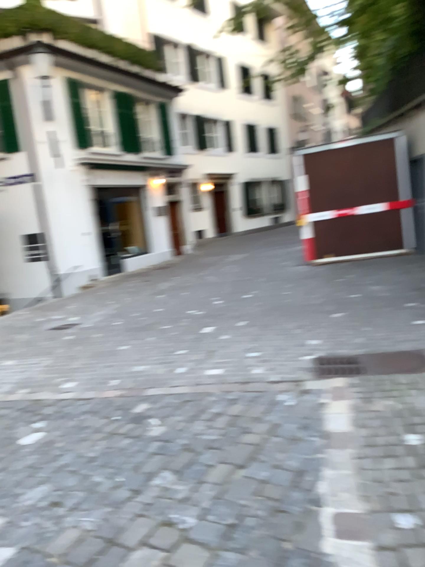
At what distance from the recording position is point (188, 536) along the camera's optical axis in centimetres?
206

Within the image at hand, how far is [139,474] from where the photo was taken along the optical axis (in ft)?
8.56

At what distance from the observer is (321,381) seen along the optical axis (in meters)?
3.68

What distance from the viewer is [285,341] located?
4766 millimetres

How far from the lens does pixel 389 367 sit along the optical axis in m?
3.77

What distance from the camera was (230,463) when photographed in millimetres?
2615

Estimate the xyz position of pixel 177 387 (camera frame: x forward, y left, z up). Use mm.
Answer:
(3928, 289, -927)

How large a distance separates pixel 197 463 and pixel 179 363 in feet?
6.29

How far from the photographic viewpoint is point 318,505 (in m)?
2.17

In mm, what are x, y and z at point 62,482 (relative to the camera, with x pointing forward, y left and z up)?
(2623, 840, -1153)

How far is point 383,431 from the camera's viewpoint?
276 centimetres

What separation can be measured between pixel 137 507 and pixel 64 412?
160 centimetres

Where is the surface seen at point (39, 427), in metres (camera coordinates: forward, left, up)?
(3.45, 1.27, -1.11)

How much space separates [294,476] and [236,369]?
1775 millimetres

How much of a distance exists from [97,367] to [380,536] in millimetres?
3333

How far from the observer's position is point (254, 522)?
2.10 meters
